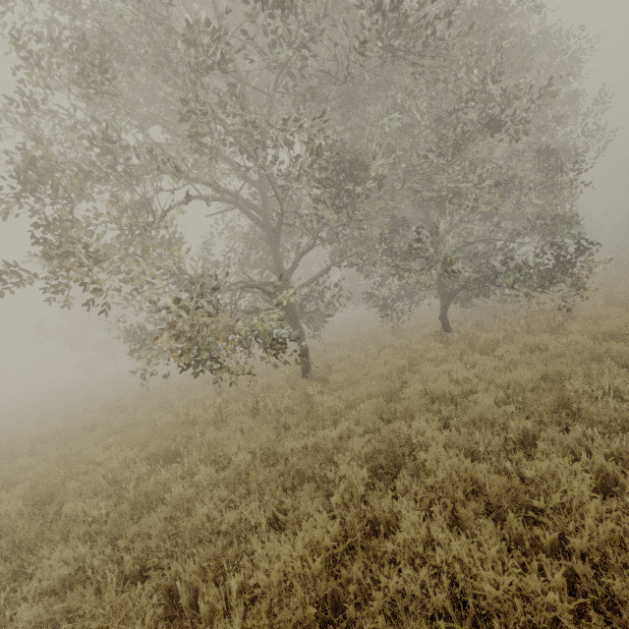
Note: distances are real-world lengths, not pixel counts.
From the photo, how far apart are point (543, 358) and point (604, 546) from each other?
583 cm

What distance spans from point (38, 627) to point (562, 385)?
8425mm

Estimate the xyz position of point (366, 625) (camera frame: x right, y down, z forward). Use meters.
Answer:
(0.43, 2.62, 2.64)

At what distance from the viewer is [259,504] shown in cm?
441

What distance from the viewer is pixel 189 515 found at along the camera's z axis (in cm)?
454

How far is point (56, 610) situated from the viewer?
3.22 meters

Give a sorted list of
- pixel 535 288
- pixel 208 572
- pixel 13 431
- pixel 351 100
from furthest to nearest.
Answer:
pixel 13 431, pixel 535 288, pixel 351 100, pixel 208 572

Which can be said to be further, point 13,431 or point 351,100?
point 13,431

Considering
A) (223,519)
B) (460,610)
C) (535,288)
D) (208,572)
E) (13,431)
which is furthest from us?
(13,431)

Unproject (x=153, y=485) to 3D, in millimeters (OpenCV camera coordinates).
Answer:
(-2900, 3077, 5676)

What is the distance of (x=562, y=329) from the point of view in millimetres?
9812

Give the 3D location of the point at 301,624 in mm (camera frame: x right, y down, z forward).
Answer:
(-106, 2480, 2516)

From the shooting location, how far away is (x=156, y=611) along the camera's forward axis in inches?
122

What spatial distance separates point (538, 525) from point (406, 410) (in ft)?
10.2

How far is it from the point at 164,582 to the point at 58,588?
1.60 meters

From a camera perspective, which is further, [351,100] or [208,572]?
[351,100]

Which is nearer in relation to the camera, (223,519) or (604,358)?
(223,519)

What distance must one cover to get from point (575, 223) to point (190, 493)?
1434 centimetres

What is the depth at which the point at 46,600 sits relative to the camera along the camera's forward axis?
11.5 feet

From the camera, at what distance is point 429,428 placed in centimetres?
486

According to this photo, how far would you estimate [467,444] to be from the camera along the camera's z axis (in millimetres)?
4531

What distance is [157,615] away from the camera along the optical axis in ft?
10.2

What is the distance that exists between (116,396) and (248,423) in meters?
12.6
